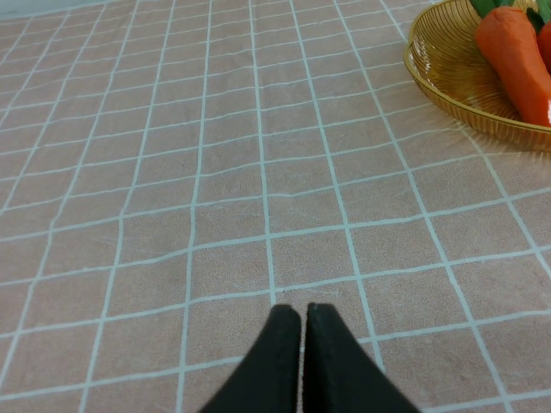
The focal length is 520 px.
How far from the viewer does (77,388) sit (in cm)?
25.9

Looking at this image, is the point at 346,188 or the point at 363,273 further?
the point at 346,188

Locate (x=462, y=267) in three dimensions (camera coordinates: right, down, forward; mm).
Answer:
(101, 33, 276)

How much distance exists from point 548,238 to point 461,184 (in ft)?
0.21

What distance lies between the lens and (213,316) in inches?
10.94

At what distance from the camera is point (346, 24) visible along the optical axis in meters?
0.53

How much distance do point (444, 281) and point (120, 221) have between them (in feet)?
0.69

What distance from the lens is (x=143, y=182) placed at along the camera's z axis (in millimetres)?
380

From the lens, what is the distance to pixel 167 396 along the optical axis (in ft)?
0.81

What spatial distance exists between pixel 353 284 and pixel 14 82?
44.2 centimetres

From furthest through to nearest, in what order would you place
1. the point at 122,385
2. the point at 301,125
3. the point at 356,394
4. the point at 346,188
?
the point at 301,125 → the point at 346,188 → the point at 122,385 → the point at 356,394

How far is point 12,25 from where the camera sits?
2.230ft

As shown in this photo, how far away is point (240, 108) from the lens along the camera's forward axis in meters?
0.44

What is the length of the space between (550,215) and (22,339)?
30.2 cm

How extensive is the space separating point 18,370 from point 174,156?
18.6 cm

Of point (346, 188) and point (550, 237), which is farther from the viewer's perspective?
point (346, 188)

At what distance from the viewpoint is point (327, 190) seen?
34.0cm

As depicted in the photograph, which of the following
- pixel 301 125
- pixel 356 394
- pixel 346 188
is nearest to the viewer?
pixel 356 394

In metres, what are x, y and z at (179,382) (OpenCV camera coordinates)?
(-0.046, 0.085, 0.252)

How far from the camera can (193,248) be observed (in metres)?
0.32

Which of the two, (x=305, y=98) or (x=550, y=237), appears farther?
(x=305, y=98)

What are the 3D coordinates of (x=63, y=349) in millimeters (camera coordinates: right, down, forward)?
(-112, 76, 278)
